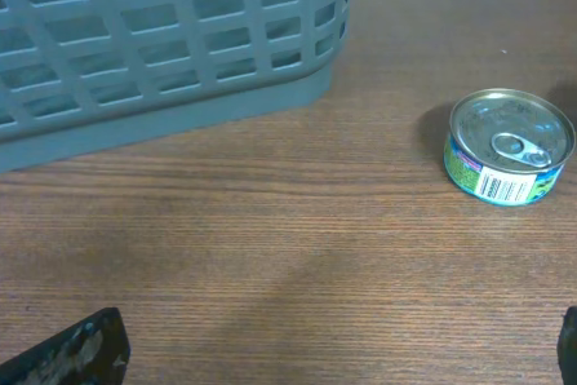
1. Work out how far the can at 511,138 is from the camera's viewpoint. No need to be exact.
About 26 centimeters
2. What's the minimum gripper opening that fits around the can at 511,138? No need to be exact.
About 7 centimeters
